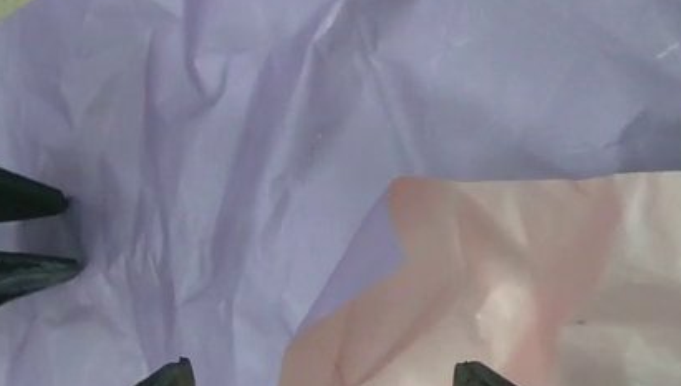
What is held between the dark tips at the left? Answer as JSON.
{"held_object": null}
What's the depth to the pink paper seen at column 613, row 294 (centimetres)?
16.7cm.
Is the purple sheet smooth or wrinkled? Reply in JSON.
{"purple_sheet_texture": "wrinkled"}
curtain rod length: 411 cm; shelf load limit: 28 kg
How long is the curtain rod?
411 cm
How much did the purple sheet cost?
Can't tell from the photo
